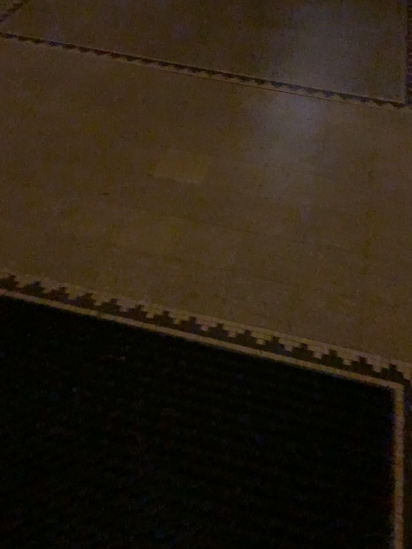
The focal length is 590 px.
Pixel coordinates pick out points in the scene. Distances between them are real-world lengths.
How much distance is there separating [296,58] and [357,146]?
80 cm

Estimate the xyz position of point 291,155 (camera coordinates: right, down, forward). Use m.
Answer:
(0.34, -0.47, 2.32)

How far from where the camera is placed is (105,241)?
74.7 inches

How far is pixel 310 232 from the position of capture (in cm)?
199

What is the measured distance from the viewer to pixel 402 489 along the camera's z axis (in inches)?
53.9

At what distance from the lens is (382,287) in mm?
1820

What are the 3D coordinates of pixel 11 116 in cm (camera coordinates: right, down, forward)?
(-79, -65, 239)

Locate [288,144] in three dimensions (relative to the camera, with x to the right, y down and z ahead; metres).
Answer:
(0.34, -0.53, 2.38)

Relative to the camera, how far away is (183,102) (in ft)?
8.37

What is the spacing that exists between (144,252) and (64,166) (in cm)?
55

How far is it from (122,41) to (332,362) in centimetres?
209

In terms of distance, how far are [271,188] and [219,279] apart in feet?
1.72

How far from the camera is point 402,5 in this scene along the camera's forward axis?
3553 millimetres

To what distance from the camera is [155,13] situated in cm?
321

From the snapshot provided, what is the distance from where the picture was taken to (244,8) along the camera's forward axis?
132 inches

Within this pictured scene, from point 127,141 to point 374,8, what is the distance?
2076 mm

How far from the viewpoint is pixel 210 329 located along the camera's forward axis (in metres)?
1.67
